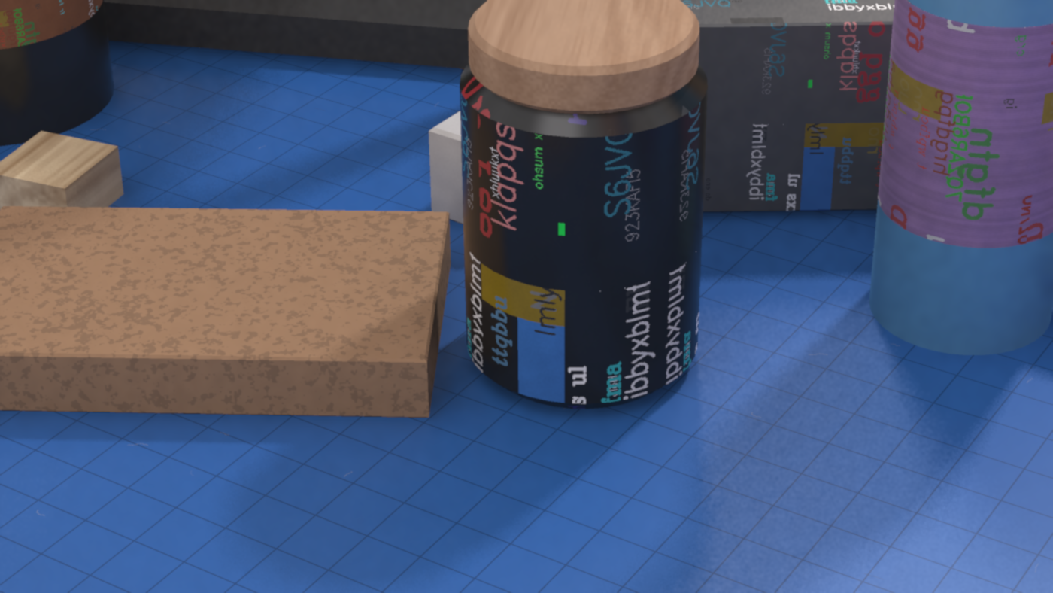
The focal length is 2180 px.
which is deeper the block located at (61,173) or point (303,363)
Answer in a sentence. The block located at (61,173) is farther.
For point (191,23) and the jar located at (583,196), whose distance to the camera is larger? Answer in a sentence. Point (191,23) is further away.
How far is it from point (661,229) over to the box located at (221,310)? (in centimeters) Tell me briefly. Just about 14.5 centimeters.
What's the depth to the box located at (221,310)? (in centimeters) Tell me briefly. About 68.8 centimeters.
